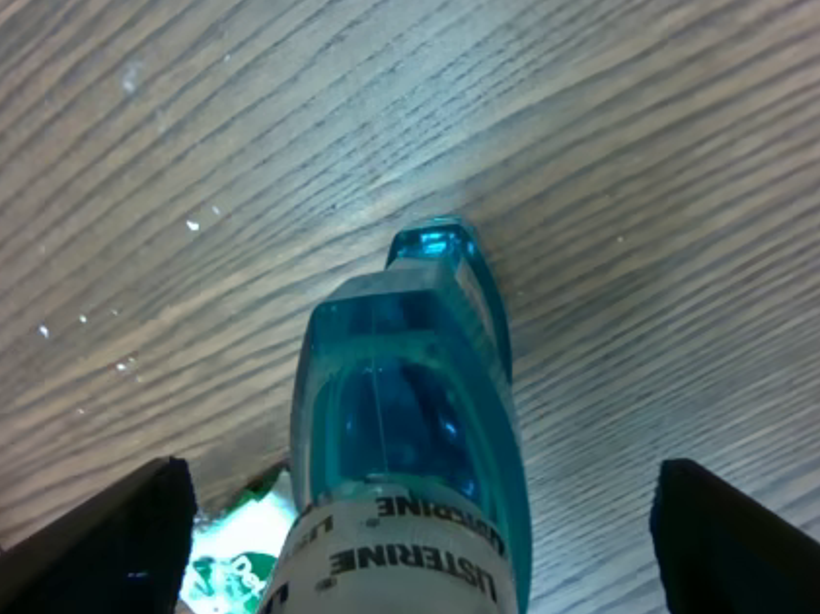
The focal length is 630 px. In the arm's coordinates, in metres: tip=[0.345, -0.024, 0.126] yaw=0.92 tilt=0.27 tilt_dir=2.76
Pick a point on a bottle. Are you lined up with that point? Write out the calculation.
Bottle: at (408, 544)
Where the gripper would land: (443, 297)
Gap right in the image ~ 0.001 m
Gap up in the image ~ 0.010 m, ignoring height (the point only appears below the landing spot because of the viewpoint)
Image right, in the arm's axes = (cos(yaw), sin(yaw)) = (cos(0.92), sin(0.92)) = (0.606, 0.796)
Image up, in the arm's axes = (-sin(yaw), cos(yaw)) = (-0.796, 0.606)
Move = gap right * image right + gap up * image up = 0.001 * (0.606, 0.796) + 0.010 * (-0.796, 0.606) = (-0.007, 0.007) m
Goal = tip + move = (0.345, -0.024) + (-0.007, 0.007) = (0.338, -0.017) m
Length of the move = sqrt((-0.007)**2 + 0.007**2) = 0.010 m
Lined up (within 0.02 m)? 0.010 < 0.02, so yes
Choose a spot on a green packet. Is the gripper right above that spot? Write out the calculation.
Green packet: at (238, 538)
Where the gripper would land: (443, 297)
Gap right in the image ~ -0.070 m
Gap up in the image ~ -0.081 m
Image right, in the arm's axes = (cos(yaw), sin(yaw)) = (cos(0.92), sin(0.92)) = (0.606, 0.796)
Image up, in the arm's axes = (-sin(yaw), cos(yaw)) = (-0.796, 0.606)
Move = gap right * image right + gap up * image up = -0.070 * (0.606, 0.796) + (-0.081) * (-0.796, 0.606) = (0.022, -0.105) m
Goal = tip + move = (0.345, -0.024) + (0.022, -0.105) = (0.367, -0.129) m
Length of the move = sqrt(0.022**2 + (-0.105)**2) = 0.107 m
Lined up (within 0.02 m)? 0.107 >= 0.02, so no
